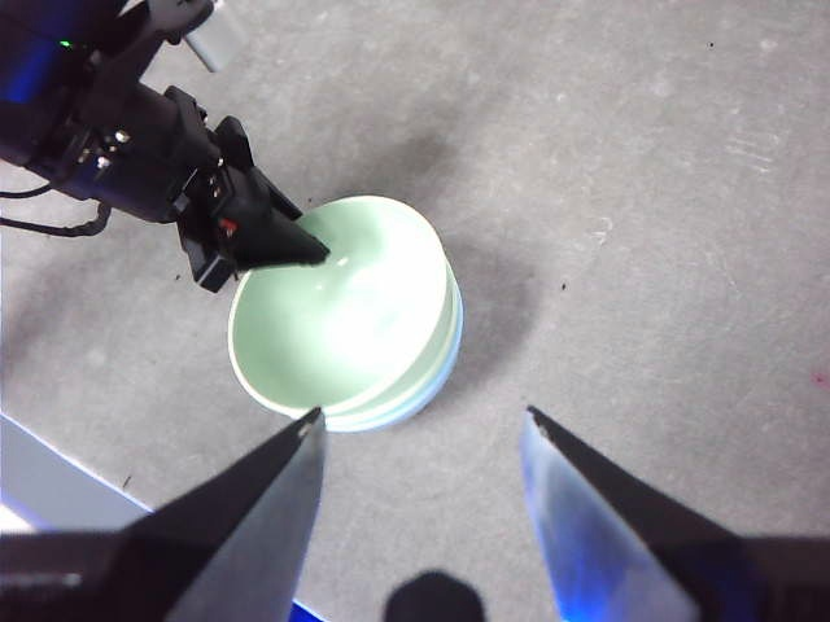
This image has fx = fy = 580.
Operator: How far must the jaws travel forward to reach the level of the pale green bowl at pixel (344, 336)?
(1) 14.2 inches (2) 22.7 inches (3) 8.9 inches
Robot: (3)
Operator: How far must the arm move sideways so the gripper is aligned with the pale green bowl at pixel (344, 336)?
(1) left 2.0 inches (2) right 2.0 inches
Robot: (1)
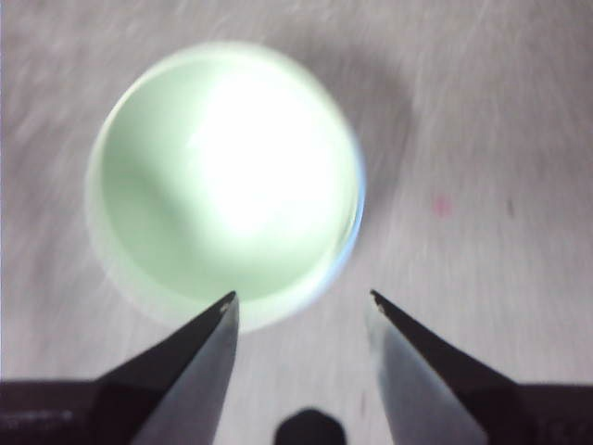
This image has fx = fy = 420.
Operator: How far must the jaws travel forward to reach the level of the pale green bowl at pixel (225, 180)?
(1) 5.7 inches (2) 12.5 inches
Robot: (1)
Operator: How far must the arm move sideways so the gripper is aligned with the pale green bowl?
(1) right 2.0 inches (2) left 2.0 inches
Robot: (2)
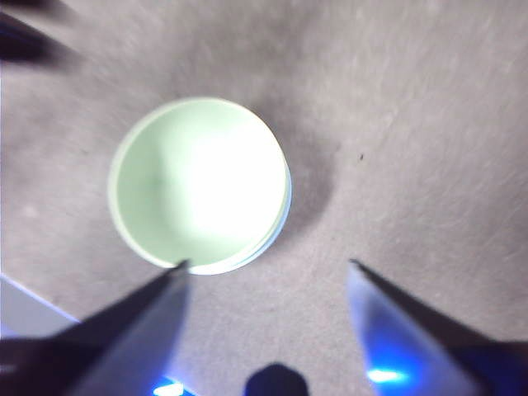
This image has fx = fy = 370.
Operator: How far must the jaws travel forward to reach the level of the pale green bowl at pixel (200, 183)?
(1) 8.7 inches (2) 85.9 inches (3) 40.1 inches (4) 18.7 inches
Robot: (1)
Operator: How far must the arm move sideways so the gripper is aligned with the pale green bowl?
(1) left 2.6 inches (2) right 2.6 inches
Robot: (1)
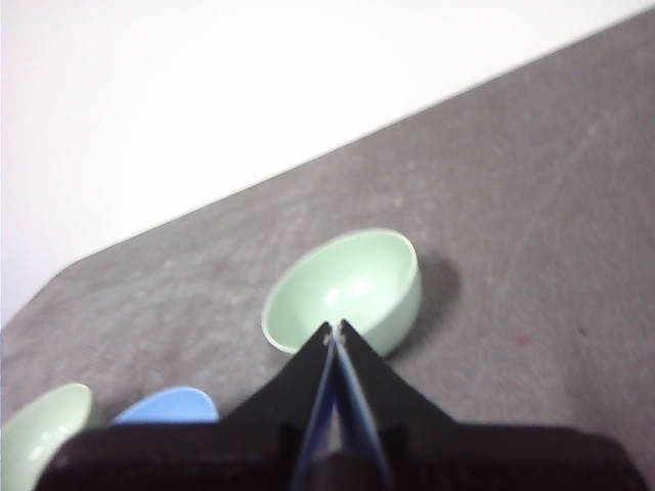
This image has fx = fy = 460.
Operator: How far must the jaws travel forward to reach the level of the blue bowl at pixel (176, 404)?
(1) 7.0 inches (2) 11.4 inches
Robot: (1)
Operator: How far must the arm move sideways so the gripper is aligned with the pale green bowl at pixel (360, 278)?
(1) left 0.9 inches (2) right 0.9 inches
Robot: (2)
